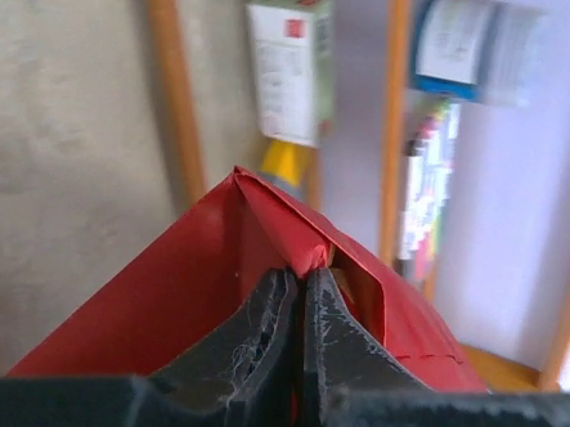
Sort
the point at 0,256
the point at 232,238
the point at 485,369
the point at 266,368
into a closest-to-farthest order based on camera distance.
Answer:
the point at 266,368, the point at 232,238, the point at 0,256, the point at 485,369

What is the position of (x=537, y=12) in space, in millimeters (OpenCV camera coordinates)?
(151, -121, 315)

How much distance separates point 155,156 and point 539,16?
0.27 metres

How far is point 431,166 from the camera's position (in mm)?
405

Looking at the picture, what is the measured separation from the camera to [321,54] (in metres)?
0.41

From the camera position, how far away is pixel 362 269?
157 mm

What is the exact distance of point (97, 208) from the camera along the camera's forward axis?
36.2 centimetres

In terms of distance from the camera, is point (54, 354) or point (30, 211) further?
point (30, 211)

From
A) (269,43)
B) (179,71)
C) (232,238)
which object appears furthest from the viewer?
(269,43)

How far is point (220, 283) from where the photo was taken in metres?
0.16

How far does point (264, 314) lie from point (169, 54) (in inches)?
10.75

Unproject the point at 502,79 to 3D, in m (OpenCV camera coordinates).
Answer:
(0.131, -0.081, 0.321)

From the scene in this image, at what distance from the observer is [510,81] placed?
1.052 feet

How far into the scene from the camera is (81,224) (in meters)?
0.35

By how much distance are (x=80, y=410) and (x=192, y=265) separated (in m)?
0.13

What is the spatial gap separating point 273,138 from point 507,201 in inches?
8.54

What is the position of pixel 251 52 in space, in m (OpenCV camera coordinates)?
(-0.026, -0.128, 0.435)

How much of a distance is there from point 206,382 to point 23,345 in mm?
308

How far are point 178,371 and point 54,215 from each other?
28.0cm

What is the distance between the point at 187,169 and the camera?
39.2 centimetres

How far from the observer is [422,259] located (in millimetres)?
455

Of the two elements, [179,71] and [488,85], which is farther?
[179,71]
